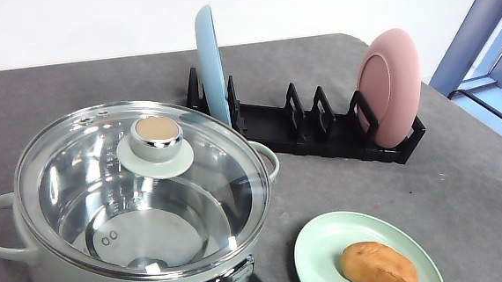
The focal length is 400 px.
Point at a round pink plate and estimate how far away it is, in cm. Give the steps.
Pixel: (389, 85)
Opposite edges: (388, 30), (388, 148)
Size in the image = 148 - 30 = 118 px
Actual size ≈ 19.7 cm
Depth = focal length × actual size / size in the image = 400 × 19.7 / 118 = 66.8 cm
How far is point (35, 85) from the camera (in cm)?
70.0
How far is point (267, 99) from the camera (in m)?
0.83
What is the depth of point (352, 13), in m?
1.15
